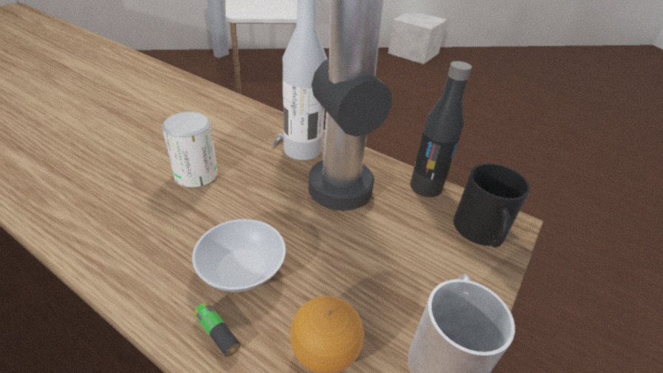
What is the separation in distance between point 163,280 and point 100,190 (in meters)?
0.24

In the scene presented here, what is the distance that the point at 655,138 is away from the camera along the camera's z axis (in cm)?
219.1

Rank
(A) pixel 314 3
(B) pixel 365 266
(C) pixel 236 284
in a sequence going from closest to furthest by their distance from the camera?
(C) pixel 236 284
(B) pixel 365 266
(A) pixel 314 3

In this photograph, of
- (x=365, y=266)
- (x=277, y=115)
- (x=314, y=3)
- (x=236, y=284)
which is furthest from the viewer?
(x=277, y=115)

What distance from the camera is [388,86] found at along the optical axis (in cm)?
247.3

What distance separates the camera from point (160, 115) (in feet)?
2.78

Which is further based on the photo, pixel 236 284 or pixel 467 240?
pixel 467 240

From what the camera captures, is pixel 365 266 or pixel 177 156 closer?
pixel 365 266

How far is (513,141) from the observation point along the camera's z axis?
2056 mm

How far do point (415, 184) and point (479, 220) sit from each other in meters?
0.14

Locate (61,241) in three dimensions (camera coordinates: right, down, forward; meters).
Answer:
(-0.390, 0.080, 0.563)

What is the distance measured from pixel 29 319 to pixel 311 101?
3.532 ft

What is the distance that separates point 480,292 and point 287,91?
44.8cm

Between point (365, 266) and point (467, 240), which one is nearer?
point (365, 266)

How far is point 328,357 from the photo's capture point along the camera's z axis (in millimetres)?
400

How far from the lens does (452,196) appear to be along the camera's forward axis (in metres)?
0.70

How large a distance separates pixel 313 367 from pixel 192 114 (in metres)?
0.44

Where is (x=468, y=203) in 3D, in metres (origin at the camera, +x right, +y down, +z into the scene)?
(0.209, 0.025, 0.597)

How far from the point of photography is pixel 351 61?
509mm

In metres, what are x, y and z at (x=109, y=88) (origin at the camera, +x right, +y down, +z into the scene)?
(-0.525, -0.232, 0.924)

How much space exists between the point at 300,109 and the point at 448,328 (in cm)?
42.3

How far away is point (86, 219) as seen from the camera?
599 mm

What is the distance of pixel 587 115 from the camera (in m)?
2.35
